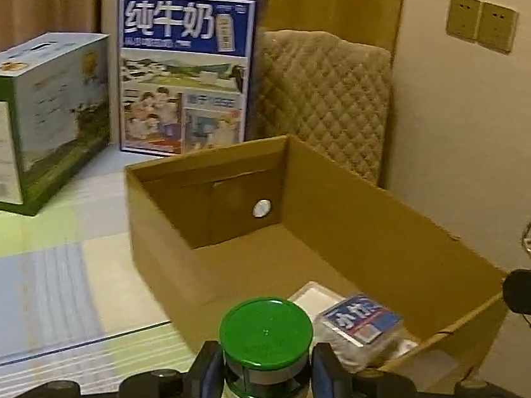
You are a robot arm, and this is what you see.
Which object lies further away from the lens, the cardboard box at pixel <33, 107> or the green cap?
The cardboard box.

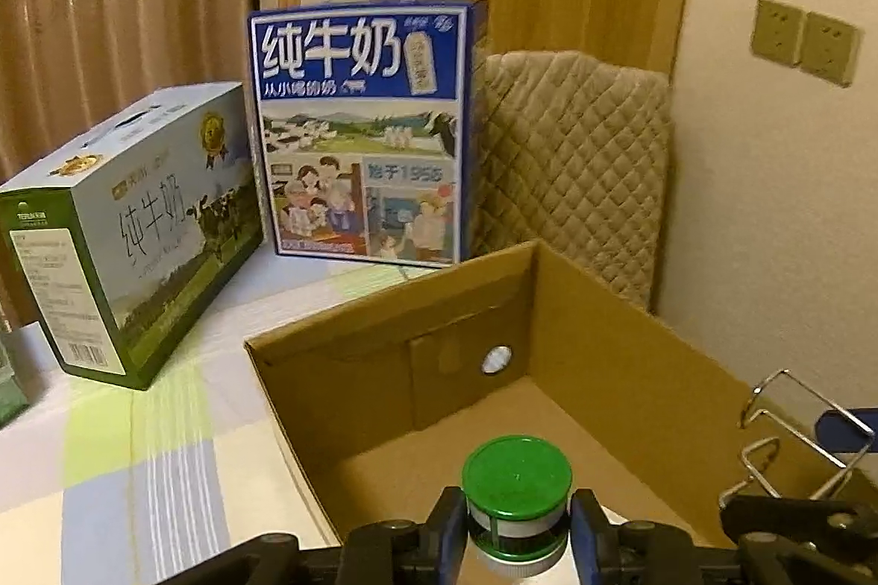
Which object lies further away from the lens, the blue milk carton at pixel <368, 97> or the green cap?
The blue milk carton.

